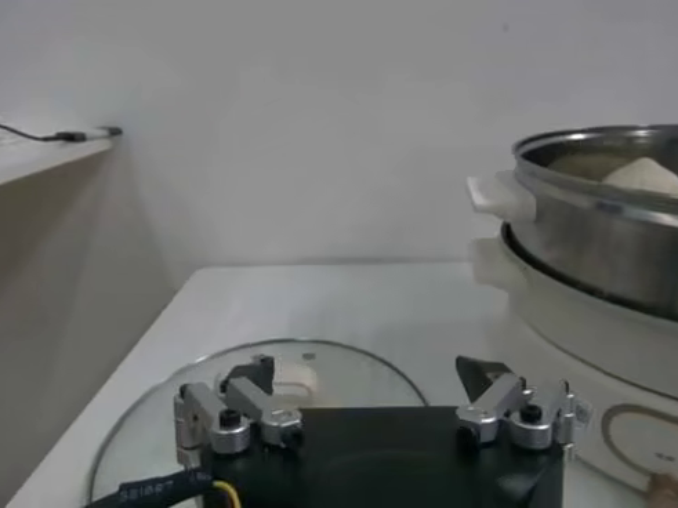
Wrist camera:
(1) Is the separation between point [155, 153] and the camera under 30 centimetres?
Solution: no
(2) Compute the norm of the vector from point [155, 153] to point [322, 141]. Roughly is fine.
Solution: 25 centimetres
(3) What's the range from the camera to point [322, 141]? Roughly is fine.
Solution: 65 centimetres
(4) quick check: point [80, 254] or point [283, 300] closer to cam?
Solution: point [283, 300]
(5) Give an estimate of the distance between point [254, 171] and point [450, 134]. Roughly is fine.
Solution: 29 centimetres
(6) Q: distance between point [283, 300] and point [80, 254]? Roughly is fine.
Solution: 38 centimetres
